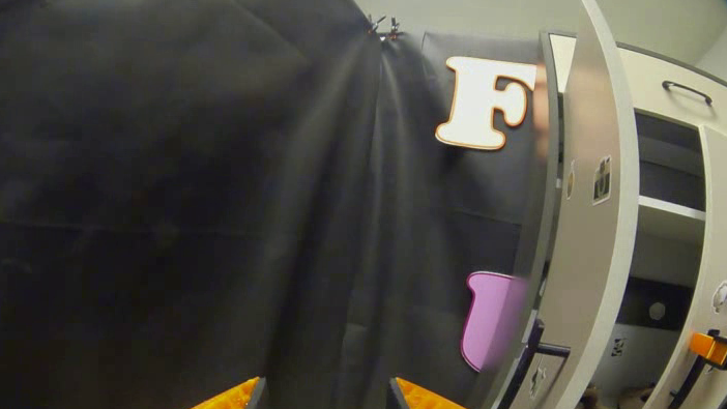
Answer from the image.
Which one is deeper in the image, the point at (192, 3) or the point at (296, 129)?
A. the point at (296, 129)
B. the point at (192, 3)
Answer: A
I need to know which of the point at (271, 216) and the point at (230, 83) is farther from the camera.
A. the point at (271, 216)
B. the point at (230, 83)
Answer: A
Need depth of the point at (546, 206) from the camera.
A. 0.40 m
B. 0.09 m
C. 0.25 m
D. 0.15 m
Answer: A
